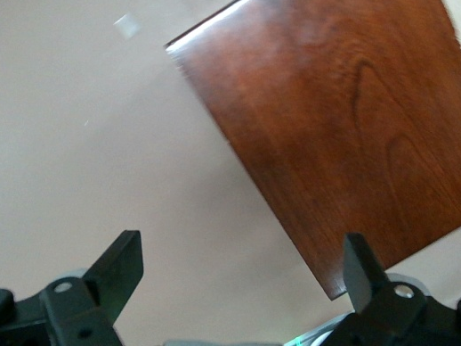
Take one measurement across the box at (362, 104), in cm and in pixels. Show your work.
Physical size ≈ 25.0 cm
Edges: (250, 176), (459, 43)
Size in pixels = √((459 − 250)² + (176 − 43)²) = 248 px
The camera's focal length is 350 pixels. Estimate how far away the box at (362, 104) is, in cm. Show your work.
Depth = focal length × physical size / size in pixels = 350 × 25.0 / 248 = 35.3 cm
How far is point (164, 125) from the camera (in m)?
0.553
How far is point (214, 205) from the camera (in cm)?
58.6
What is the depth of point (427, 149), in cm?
36.7
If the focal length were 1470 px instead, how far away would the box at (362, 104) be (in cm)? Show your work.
Depth = focal length × physical size / size in pixels = 1470 × 25.0 / 248 = 148.2 cm
